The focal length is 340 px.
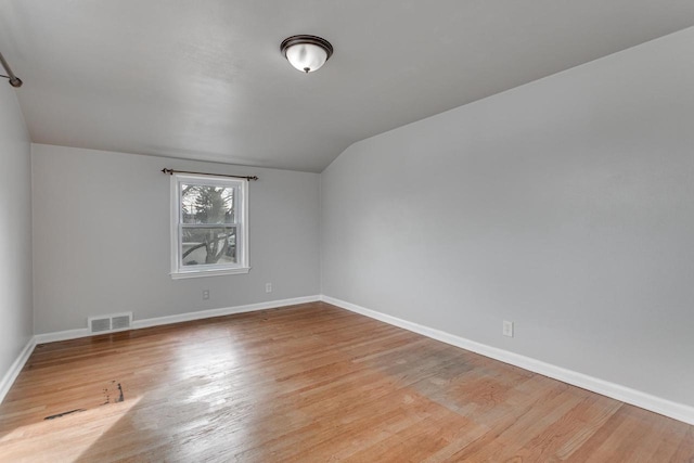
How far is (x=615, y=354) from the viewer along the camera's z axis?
240 centimetres

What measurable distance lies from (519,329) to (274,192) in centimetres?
367

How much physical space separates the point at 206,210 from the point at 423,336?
325 cm

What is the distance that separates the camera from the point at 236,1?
70.2 inches

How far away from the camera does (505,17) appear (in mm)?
1970

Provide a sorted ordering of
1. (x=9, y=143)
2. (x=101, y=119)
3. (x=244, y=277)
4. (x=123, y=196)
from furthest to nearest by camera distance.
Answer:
(x=244, y=277) → (x=123, y=196) → (x=101, y=119) → (x=9, y=143)

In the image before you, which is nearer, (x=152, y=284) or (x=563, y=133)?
(x=563, y=133)

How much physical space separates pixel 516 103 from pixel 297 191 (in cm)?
330

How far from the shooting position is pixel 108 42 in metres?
2.14

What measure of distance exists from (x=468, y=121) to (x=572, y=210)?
127 centimetres

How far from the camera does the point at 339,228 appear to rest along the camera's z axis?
5.11 metres

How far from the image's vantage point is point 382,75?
2.68 m

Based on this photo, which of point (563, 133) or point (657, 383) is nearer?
point (657, 383)

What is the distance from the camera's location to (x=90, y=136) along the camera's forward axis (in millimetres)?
3521

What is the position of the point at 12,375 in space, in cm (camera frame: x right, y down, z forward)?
(-262, 113, 265)

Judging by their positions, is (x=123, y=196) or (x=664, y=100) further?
(x=123, y=196)

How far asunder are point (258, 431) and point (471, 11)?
8.94ft

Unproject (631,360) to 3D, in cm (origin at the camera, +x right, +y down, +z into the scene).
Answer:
(196, 89, 233)

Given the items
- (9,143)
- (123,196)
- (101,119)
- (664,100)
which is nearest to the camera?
(664,100)

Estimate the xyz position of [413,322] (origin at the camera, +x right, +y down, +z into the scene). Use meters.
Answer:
(0.77, 1.05, 3.92)

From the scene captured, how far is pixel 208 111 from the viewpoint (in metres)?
3.28

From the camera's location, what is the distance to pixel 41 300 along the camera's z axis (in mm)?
3582

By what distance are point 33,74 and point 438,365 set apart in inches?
154
